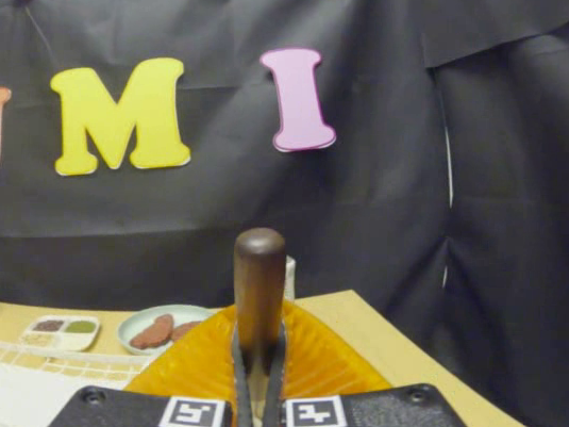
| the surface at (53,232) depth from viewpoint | 71.9 cm |
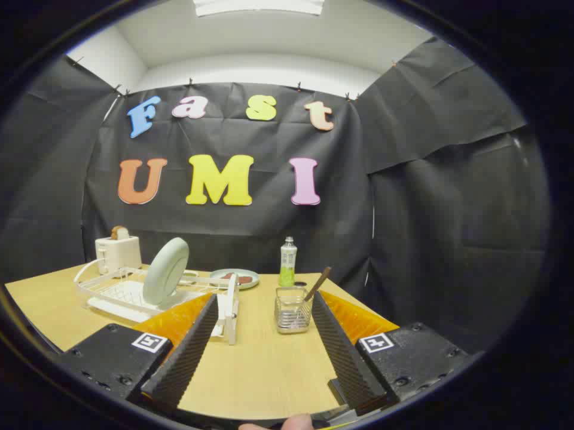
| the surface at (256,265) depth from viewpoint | 96.2 cm |
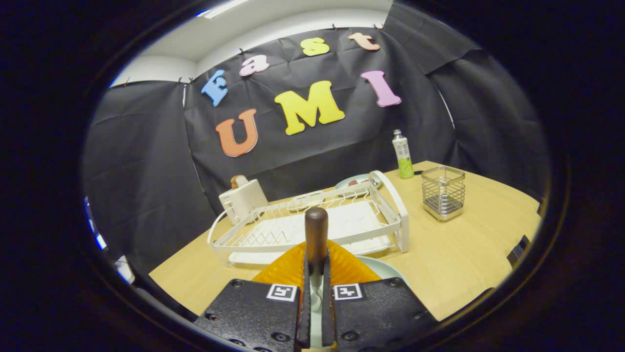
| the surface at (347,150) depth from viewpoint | 83.6 cm |
